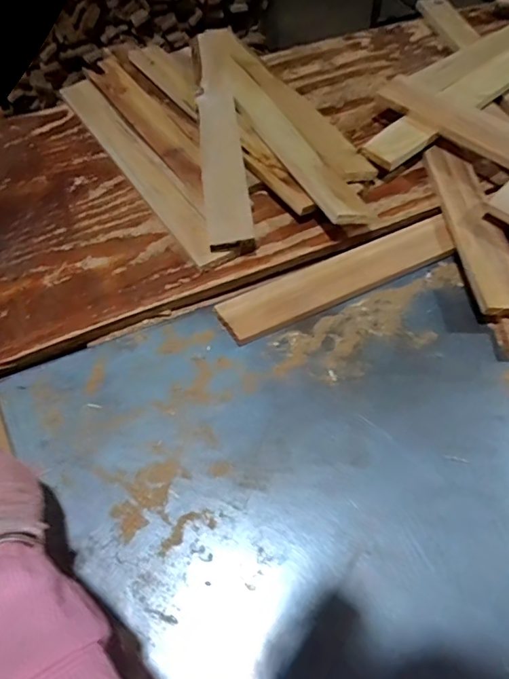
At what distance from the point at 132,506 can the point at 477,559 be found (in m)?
0.33

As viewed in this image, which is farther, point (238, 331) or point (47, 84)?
point (47, 84)

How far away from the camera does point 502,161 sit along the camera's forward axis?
0.62 metres

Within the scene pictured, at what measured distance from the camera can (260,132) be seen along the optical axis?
0.71 meters

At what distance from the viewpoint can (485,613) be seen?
1.356 ft

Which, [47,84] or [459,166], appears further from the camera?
[47,84]

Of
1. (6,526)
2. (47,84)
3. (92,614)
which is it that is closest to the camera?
(92,614)

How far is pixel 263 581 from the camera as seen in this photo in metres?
0.42

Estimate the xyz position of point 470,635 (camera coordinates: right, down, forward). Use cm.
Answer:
(18.3, 25.0, 40.4)

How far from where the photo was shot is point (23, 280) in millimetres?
592

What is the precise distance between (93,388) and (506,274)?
487 millimetres

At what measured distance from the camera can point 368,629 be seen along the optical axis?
15.93 inches

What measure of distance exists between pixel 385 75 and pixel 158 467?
2.498 feet

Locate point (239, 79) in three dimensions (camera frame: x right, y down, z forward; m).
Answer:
(-0.024, -0.419, 0.770)

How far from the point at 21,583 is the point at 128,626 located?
0.530 ft

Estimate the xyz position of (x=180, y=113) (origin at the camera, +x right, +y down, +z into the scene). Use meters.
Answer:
(-0.117, -0.357, 0.754)

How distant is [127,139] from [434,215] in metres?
0.46

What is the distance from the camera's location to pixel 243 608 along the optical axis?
0.41m

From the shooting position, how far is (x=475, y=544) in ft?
1.46

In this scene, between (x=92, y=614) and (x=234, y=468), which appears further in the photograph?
(x=234, y=468)

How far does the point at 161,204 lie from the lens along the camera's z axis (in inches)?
25.32

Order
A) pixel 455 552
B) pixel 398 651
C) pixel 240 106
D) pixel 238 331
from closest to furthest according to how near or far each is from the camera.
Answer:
pixel 398 651 → pixel 455 552 → pixel 238 331 → pixel 240 106

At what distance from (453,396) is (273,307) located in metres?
0.22
